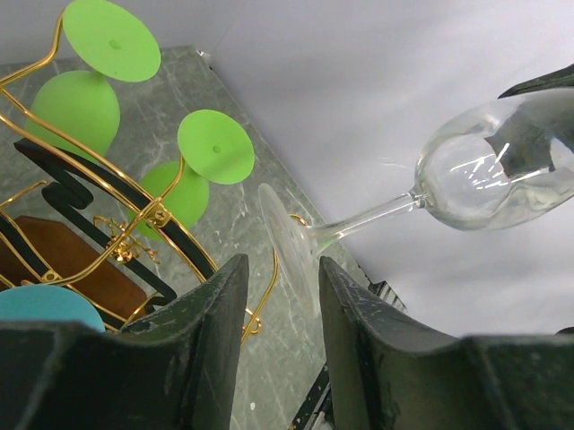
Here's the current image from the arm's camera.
Measured from the camera, the surface at (x=104, y=200) is 52.3 cm away.
In camera coordinates, the surface at (x=504, y=81) has a depth of 58.8 cm.
Relative to the camera, the surface at (x=241, y=218) sits at a depth of 68.1 cm.
Taking depth into account, the surface at (x=241, y=218) and the surface at (x=504, y=81) are 51.9 cm apart.
